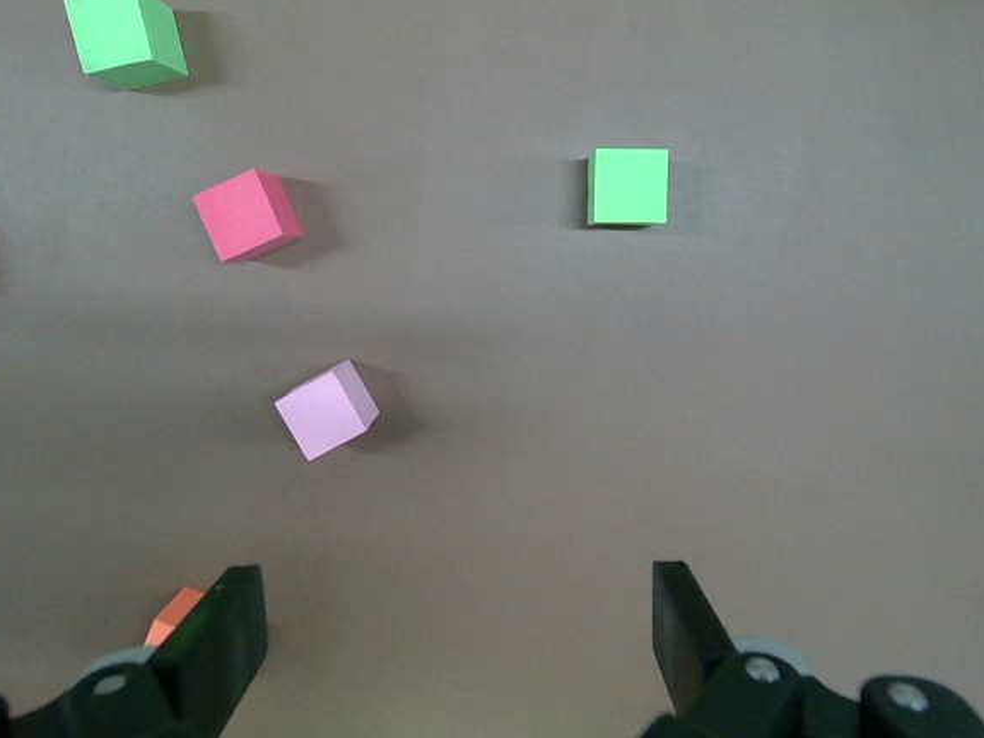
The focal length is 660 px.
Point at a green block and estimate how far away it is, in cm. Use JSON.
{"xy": [122, 28], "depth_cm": 54.0}
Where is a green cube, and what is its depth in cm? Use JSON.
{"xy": [627, 178], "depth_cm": 54.0}
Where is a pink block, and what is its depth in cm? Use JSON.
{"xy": [248, 212], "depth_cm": 55.6}
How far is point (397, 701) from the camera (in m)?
0.68
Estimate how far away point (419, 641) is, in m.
0.67
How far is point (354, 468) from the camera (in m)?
0.64
